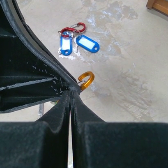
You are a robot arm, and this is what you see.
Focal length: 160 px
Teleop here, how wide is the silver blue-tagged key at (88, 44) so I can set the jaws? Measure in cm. roughly 2.4 centimetres
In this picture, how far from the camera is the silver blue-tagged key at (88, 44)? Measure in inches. Maybe 12.1 inches.
